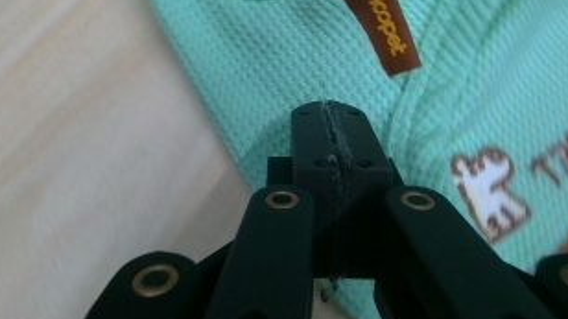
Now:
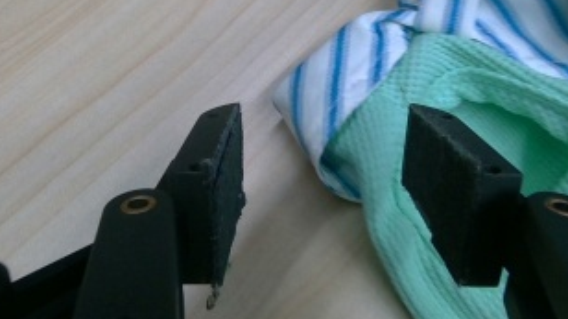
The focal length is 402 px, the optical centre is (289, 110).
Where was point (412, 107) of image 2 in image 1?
on the gripper
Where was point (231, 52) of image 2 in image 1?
out of view
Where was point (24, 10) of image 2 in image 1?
out of view
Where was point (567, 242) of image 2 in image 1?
on the gripper
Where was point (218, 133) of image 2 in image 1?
on the gripper
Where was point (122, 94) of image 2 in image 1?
out of view
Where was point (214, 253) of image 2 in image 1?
on the gripper
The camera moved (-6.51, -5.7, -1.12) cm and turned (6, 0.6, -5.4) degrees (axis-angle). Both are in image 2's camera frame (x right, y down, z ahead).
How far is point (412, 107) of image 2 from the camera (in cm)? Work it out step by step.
Same point in image 1: it moves with the camera, so can't triangulate
Depth ≈ 10.0 cm
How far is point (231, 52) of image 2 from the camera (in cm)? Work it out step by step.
Same point in image 1: out of view, so can't triangulate
Depth ≈ 16.5 cm
